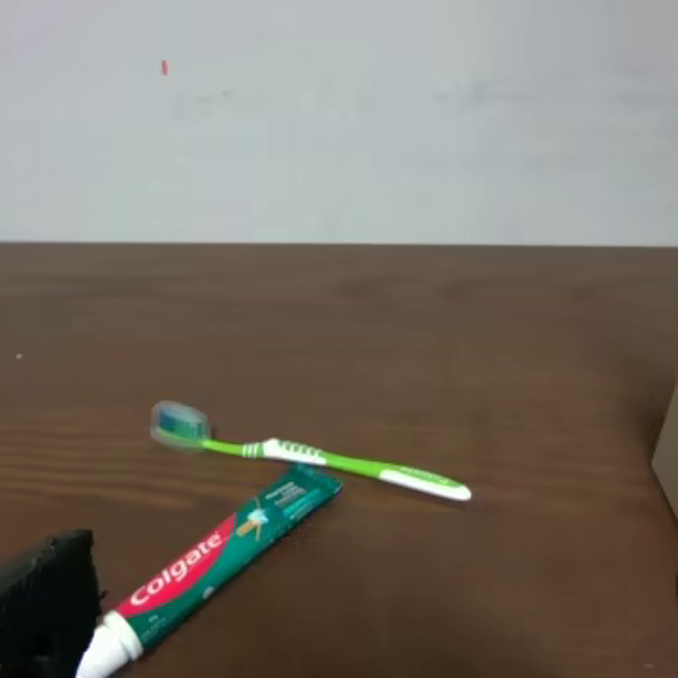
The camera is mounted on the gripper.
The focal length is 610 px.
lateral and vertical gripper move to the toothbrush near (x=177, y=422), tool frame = 11.6 cm to the left and 12.8 cm down
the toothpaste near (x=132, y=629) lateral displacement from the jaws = 9.9 cm to the left
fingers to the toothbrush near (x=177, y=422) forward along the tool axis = 22.7 cm
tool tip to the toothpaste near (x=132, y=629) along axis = 9.8 cm
